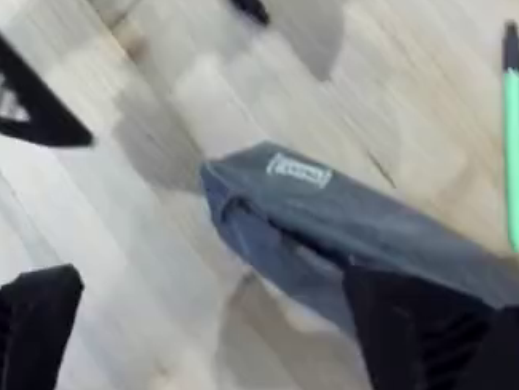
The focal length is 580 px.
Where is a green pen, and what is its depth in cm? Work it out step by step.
Pixel: (515, 119)
Endpoints: (515, 23), (515, 251)
Span in the image = 251 - 23 = 228 px
Actual span ~ 14.4 cm
Depth = focal length * actual span / span in the image = 580 * 14.4 / 228 = 36.6 cm
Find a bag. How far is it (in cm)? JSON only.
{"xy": [361, 238], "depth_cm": 30.3}
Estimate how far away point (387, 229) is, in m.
0.312
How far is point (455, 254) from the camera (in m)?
0.316
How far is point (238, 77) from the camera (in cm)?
41.8
